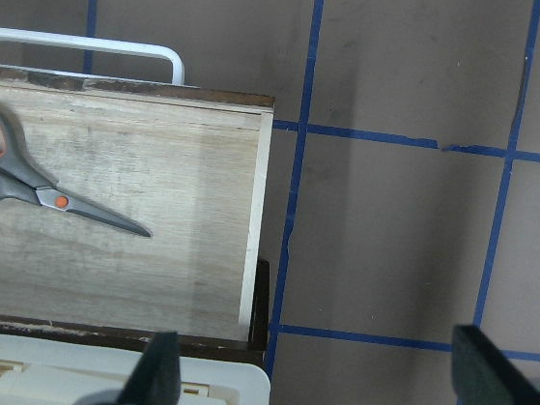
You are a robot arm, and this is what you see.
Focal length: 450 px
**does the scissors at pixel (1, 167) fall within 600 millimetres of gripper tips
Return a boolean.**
true

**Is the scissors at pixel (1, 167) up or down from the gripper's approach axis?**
up

